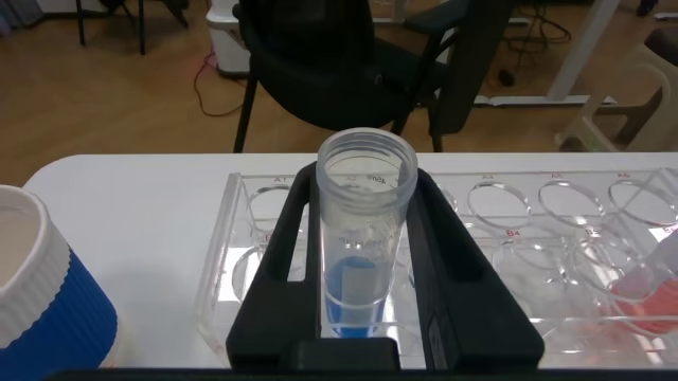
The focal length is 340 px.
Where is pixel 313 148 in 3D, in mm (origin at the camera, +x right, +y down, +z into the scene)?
(-79, -164, 1386)

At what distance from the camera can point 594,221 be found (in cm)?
16.9

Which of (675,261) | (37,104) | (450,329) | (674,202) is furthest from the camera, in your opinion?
(37,104)

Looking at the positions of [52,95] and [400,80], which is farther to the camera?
[52,95]

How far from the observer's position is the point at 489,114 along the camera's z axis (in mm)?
1549

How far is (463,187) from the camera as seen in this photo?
17.3cm

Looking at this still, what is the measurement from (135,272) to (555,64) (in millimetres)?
2251

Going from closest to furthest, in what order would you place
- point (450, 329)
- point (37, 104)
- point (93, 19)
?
point (450, 329), point (37, 104), point (93, 19)

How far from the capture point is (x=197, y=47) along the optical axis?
1997 mm

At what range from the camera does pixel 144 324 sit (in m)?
0.190

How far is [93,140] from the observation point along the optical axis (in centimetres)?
142.0

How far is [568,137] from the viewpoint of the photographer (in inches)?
53.24

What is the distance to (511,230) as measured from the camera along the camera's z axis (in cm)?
15.9

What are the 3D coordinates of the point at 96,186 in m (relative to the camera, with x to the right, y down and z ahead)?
(-0.184, -0.002, 0.265)

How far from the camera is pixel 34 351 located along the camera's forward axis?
134 mm

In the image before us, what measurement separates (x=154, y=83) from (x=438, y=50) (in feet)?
5.104

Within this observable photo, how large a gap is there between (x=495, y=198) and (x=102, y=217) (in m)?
0.283

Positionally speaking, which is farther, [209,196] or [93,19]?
[93,19]

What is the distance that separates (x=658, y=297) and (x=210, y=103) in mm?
1681

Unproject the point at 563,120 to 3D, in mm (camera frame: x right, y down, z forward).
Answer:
(1034, -311, 1521)

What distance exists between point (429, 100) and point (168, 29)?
2.037 m

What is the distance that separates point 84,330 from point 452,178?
19.2 centimetres
